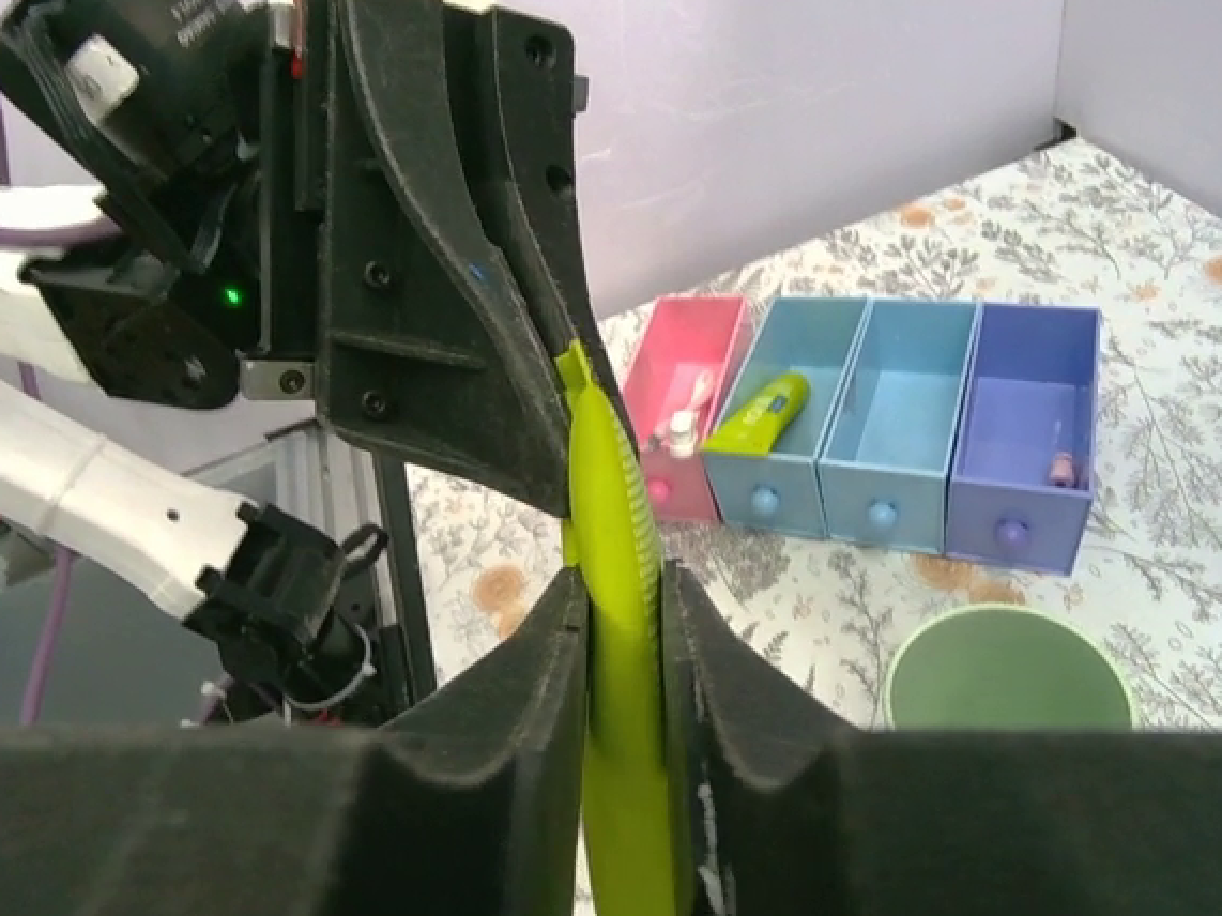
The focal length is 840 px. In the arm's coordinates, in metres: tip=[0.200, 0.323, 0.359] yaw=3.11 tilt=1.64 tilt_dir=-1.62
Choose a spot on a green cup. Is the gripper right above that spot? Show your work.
Green cup: at (989, 666)
Going straight down, the gripper lands at: (628, 586)
Offset right in the picture ≈ 0.102 m
Offset up in the picture ≈ 0.102 m (measured parallel to the ground, though from here the point appears below the landing spot)
Picture right, in the arm's axes = (cos(yaw), sin(yaw)) = (cos(3.11), sin(3.11)) = (-1.000, 0.032)
Picture up, in the arm's axes = (-sin(yaw), cos(yaw)) = (-0.032, -1.000)
Move = offset right * picture right + offset up * picture up = 0.102 * (-1.000, 0.032) + 0.102 * (-0.032, -1.000) = (-0.105, -0.099) m
Target = tip + move = (0.200, 0.323) + (-0.105, -0.099) = (0.095, 0.224) m
Distance to move = sqrt((-0.105)^2 + (-0.099)^2) = 0.144 m
Lined up (within 0.02 m)? 0.144 >= 0.02, so no
